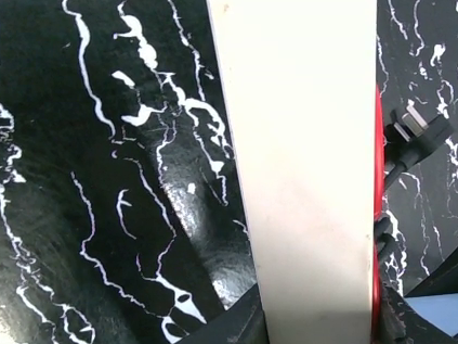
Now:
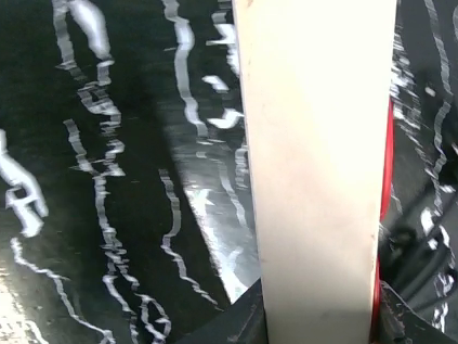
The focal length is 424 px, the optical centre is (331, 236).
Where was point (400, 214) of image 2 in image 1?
hidden
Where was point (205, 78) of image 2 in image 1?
[113, 75]
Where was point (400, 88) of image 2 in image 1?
hidden
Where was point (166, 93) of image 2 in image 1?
[70, 93]
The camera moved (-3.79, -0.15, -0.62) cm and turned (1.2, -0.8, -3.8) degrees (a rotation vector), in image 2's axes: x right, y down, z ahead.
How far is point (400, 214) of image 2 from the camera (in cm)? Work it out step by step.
In image 1: hidden, so can't triangulate
Depth by eye ≈ 31.9 cm
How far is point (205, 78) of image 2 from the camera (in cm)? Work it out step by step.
In image 1: (113, 75)
Lens distortion: small
Corrected for the turn = (113, 75) rotated by (-1.2, 0.8, 3.8) degrees = (133, 72)
Disparity in x = 133 - 205 = -72 px
Pixels from centre = 133 - 331 = -198 px
Depth = (focal length * move right - pixels from centre * move ahead) / disparity = (424 * (-3.79) - (-198) * (-0.62)) / (-72) = (-1606.96 - 122.76) / (-72) = -1729.72 / (-72) = 24.0 cm
